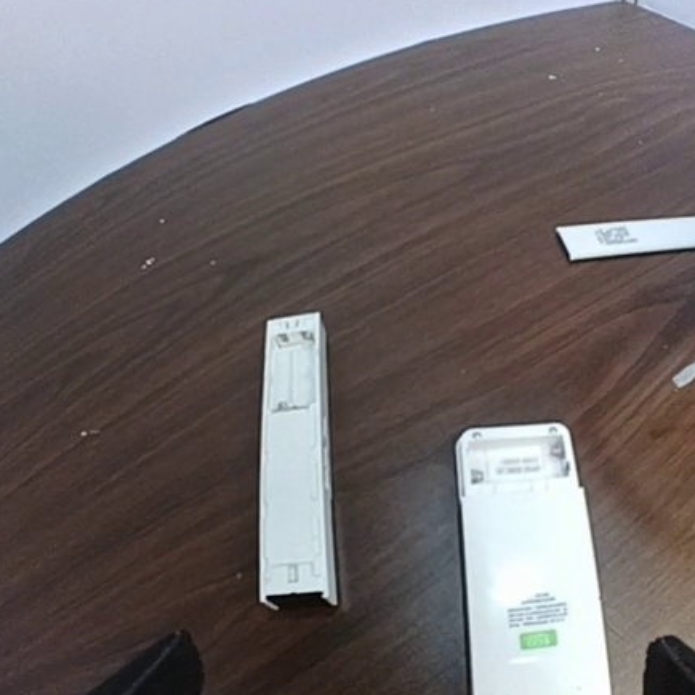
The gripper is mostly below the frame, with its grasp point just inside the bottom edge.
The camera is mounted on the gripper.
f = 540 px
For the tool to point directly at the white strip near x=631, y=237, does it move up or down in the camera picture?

In the gripper's camera frame, the direction toward the white strip near x=631, y=237 is up.

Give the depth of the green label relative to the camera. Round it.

The depth of the green label is 19 cm.

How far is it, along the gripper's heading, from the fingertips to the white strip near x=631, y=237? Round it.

Only counting the approach direction, the white strip near x=631, y=237 is forward of the fingertip plane by 28 cm.

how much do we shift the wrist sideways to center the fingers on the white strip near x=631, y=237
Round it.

The lateral move that lines the hand up with the white strip near x=631, y=237 is 14 cm to the right.

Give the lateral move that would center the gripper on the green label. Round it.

The left/right gap between the gripper fingers and the green label measures 4 cm to the right.

